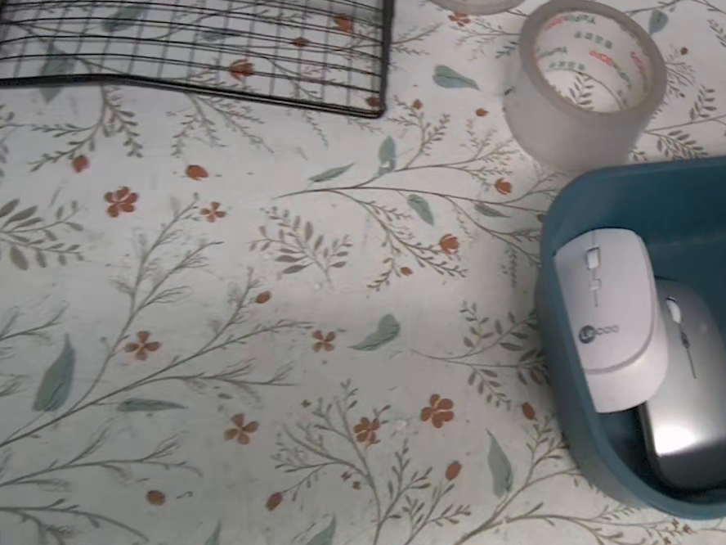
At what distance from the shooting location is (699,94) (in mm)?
368

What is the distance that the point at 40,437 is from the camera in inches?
11.18

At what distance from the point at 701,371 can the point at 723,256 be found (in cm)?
9.7

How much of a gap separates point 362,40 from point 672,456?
0.308 m

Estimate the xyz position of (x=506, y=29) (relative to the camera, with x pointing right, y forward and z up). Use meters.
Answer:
(0.105, 0.394, 0.164)

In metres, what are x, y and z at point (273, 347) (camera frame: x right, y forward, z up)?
(-0.041, 0.297, -0.036)

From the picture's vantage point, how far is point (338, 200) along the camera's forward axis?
1.097ft

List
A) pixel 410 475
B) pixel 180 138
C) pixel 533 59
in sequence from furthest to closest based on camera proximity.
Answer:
pixel 180 138
pixel 533 59
pixel 410 475

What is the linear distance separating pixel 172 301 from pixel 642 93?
0.297m

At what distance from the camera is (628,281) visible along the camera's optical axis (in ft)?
0.840

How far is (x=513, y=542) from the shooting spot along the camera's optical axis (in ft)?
0.816

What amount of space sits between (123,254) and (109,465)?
100 millimetres

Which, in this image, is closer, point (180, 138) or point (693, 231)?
point (693, 231)

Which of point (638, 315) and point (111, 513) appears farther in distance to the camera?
point (111, 513)

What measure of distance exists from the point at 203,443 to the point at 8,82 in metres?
0.220

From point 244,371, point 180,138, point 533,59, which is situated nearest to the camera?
point 244,371

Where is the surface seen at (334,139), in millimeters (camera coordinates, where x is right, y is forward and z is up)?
(-12, 352, 74)

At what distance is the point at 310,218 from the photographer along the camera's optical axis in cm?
33.0

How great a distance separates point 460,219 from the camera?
327mm

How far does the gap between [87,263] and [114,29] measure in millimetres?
148

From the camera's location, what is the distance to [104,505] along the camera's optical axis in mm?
270

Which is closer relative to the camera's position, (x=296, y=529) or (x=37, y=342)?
(x=296, y=529)

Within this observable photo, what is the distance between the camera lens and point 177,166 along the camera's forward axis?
34.6 cm
